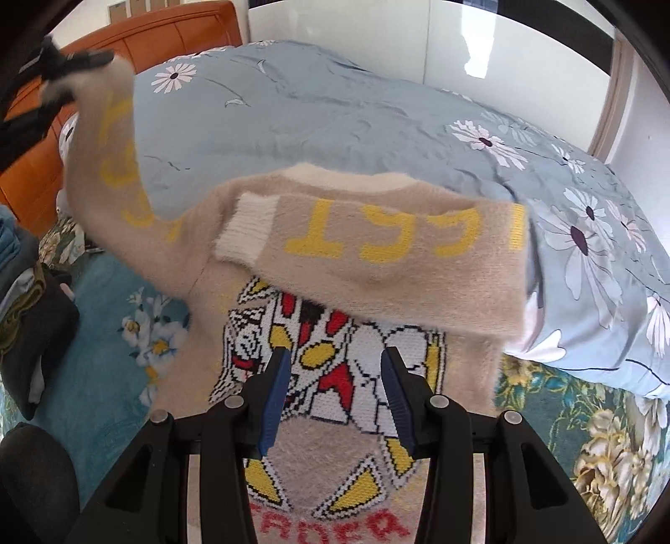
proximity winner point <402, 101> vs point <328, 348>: point <328, 348>
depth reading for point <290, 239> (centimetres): 23.4
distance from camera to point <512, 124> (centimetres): 56.4
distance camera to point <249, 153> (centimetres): 41.7
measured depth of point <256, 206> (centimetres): 24.6
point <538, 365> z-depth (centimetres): 19.9
